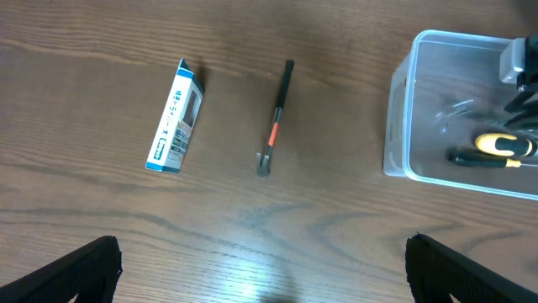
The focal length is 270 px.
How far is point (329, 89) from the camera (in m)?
0.424
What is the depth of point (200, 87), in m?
0.401
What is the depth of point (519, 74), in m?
0.282
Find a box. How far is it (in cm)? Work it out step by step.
Location: (186, 96)
Endpoints: (161, 171), (193, 74)
Size in pixels = √((193 − 161)² + (171 − 74)²) = 102 px
True size ≈ 13.1 cm
Distance from the camera = focal length × true size / size in pixels = 270 × 13.1 / 102 = 34.7 cm
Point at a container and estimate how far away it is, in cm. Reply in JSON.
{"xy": [447, 82], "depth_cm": 41.7}
